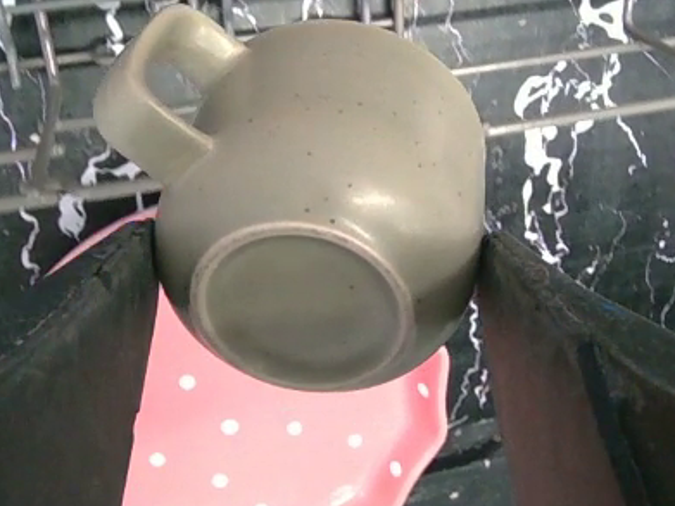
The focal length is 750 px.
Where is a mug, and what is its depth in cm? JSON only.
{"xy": [318, 227], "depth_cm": 11.7}
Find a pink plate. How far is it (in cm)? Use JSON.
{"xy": [273, 468], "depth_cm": 34.7}
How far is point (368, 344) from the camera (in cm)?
13.0
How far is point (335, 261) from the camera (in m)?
0.121
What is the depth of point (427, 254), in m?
0.124
